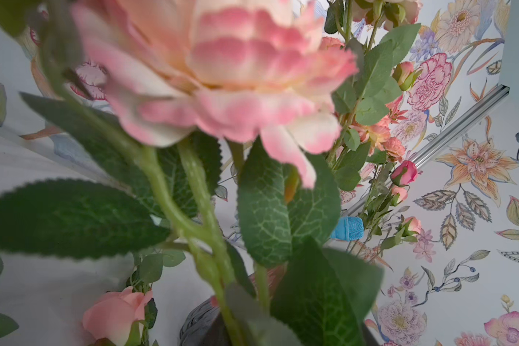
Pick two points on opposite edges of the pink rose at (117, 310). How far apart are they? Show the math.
Real size: about 3.9 cm
Edge pixels: (100, 297), (133, 322)
Size in the image = sqrt((133 - 100)^2 + (322 - 297)^2) = 41 px
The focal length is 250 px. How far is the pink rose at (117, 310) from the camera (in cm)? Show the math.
Distance from the camera = focal length * real size / size in the image = 250 * 3.9 / 41 = 23.8 cm
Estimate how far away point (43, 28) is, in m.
0.06
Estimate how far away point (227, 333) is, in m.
0.08
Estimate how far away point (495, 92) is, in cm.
82.1
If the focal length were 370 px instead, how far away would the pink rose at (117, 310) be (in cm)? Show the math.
Distance from the camera = focal length * real size / size in the image = 370 * 3.9 / 41 = 35.2 cm
